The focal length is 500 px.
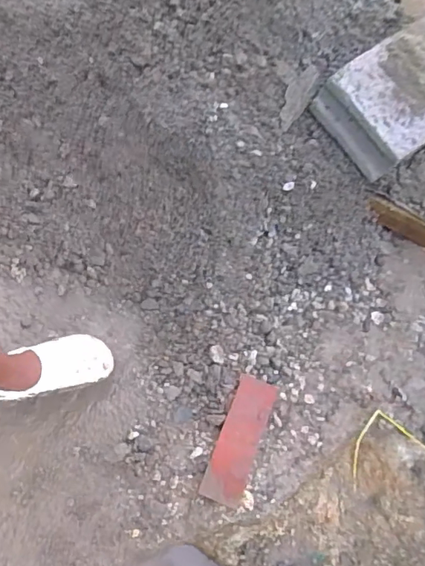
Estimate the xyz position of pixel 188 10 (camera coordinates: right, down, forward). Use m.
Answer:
(-0.055, -0.543, 1.062)

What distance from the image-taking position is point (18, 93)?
1169 millimetres

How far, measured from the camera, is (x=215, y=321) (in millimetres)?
1039

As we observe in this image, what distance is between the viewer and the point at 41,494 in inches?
37.37

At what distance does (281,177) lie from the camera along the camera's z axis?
1.063 metres

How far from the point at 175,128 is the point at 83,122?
0.836 ft

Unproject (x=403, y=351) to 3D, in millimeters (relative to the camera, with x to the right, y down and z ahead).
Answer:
(399, 151, 1116)

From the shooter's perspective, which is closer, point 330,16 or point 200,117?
point 200,117

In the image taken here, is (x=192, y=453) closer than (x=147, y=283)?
Yes

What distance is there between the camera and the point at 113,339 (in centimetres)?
108.6

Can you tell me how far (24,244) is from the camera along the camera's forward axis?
113.4 centimetres

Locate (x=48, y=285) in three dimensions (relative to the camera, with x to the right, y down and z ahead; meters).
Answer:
(-0.378, 0.008, 1.123)

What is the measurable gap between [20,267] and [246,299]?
52.4 centimetres

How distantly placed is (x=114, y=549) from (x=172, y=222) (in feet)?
2.181

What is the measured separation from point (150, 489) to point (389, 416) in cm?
51.3

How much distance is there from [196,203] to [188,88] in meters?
0.221

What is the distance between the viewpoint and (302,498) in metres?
1.080

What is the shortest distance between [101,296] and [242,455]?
0.455 metres

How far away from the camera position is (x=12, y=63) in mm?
1158

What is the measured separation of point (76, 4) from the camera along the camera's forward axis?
44.71 inches
